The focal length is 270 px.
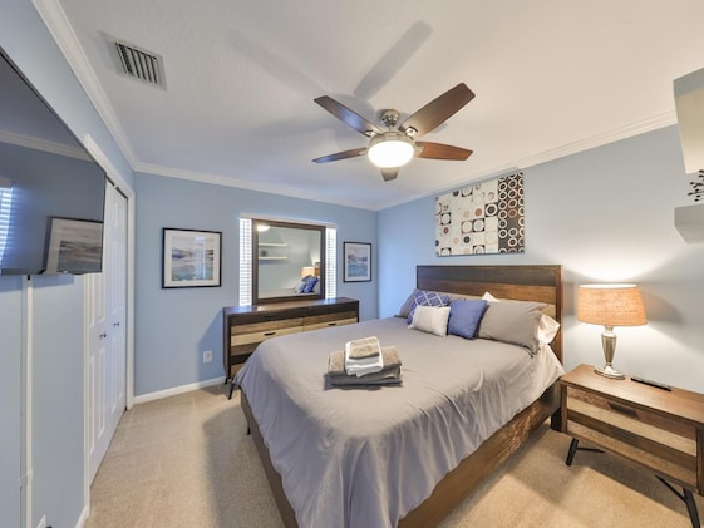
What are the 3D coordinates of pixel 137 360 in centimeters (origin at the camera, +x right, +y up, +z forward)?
(-221, -101, 297)

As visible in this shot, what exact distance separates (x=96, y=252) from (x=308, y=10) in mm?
1630

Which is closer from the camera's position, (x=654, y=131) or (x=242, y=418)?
(x=654, y=131)

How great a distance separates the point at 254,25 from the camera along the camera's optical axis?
1.30m

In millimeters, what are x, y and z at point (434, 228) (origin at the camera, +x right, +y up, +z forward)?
(1170, 484, 3677)

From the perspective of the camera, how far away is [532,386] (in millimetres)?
1978

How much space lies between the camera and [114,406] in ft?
8.04

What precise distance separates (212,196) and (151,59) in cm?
195

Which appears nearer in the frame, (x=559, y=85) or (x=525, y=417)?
(x=559, y=85)

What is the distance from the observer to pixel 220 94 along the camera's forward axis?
70.7 inches

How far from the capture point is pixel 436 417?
1.34 meters

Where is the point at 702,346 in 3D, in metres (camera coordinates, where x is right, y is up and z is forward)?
(2.40, -0.57, 1.70)

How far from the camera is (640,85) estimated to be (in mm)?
1550

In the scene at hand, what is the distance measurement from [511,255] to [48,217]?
3359 millimetres

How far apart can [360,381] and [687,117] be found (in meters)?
1.62

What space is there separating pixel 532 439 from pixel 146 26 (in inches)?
144

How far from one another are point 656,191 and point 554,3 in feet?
5.66

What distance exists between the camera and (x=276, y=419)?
5.08 ft

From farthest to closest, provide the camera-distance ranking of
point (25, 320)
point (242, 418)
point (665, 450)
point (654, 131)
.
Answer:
1. point (242, 418)
2. point (654, 131)
3. point (665, 450)
4. point (25, 320)

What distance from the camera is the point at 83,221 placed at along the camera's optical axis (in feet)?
4.54

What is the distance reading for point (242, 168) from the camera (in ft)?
10.2

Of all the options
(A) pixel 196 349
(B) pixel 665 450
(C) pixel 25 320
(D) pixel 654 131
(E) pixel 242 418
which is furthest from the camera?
(A) pixel 196 349

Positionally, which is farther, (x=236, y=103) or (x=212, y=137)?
(x=212, y=137)
